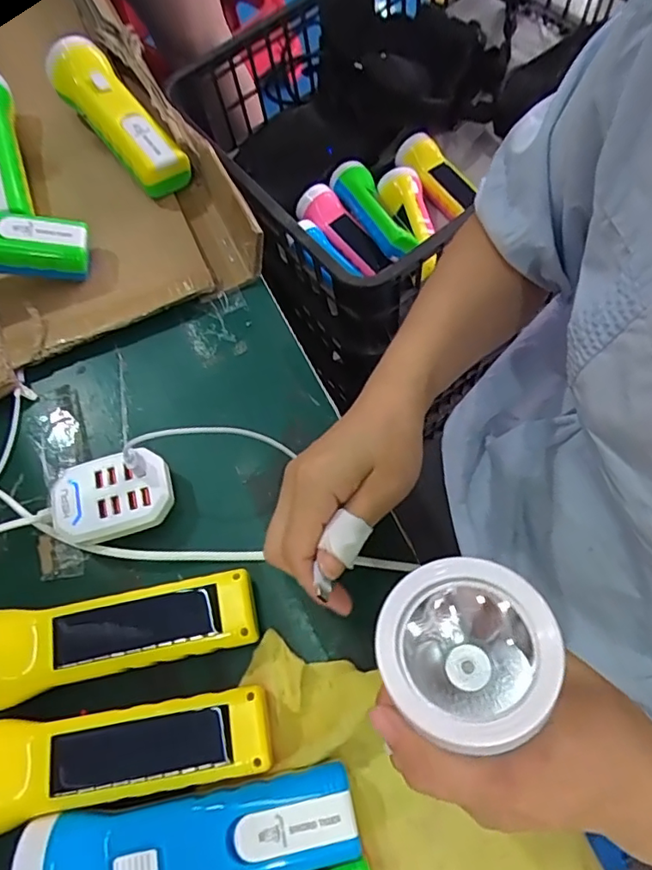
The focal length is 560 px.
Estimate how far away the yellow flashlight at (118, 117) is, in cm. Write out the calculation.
Edge pixels: (55, 42), (176, 191)
Real size ~ 16.6 cm
Size in pixels = sqrt((176 - 55)**2 + (191 - 42)**2) = 192 px
Distance = focal length * real size / size in pixels = 560 * 16.6 / 192 = 48.4 cm
